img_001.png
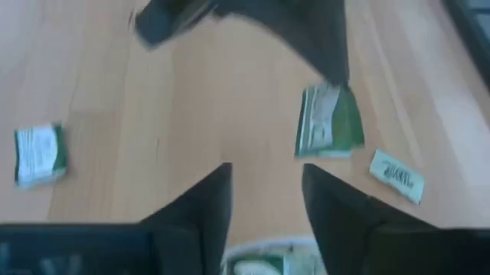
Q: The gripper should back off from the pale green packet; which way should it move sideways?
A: left
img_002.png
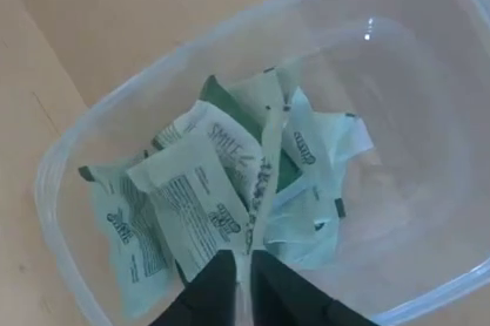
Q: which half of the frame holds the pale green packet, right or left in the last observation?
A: left
